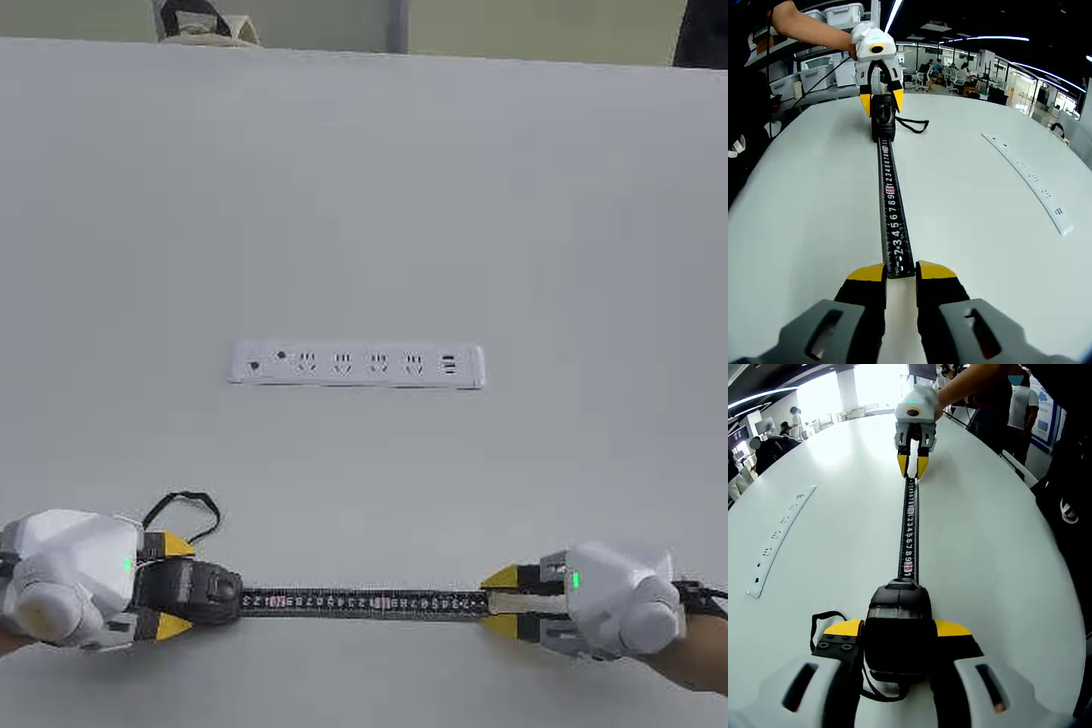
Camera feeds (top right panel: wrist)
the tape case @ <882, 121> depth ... 27.4 cm.
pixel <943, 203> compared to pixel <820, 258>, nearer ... Pixel <820, 258>.
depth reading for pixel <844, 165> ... 24.1 cm.
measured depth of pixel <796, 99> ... 98.3 cm.
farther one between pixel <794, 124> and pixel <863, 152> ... Pixel <794, 124>.
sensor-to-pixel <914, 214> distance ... 18.1 cm.
